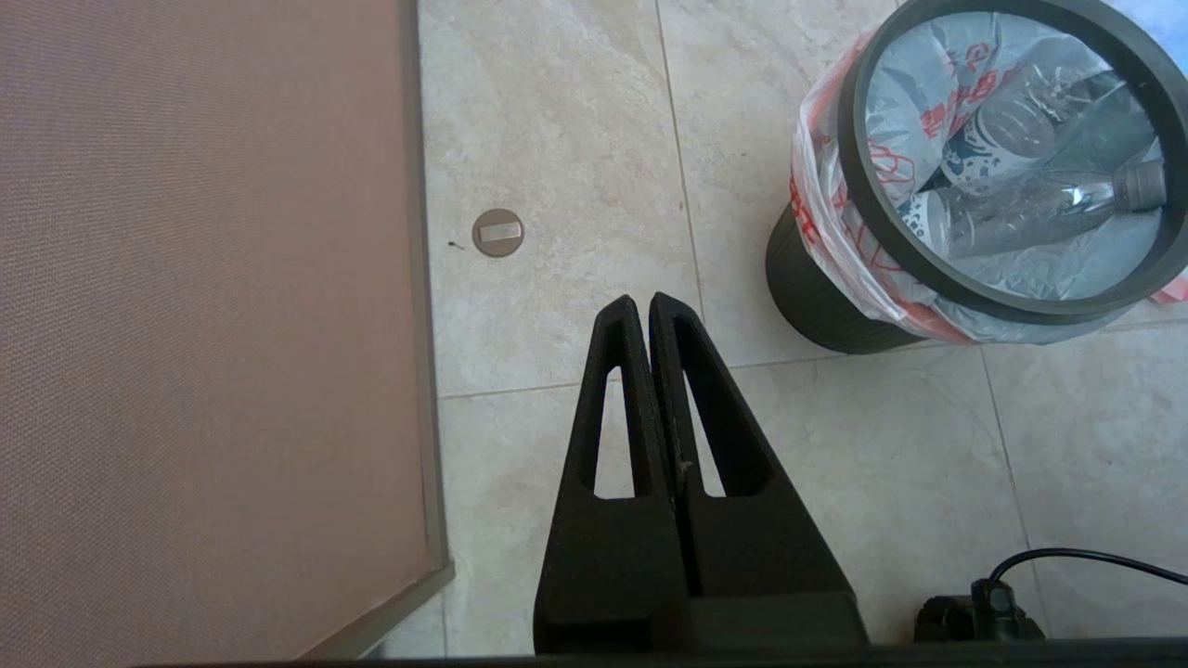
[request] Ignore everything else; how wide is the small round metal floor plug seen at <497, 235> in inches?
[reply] 2.3
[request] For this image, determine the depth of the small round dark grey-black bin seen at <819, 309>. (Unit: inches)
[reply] 23.1
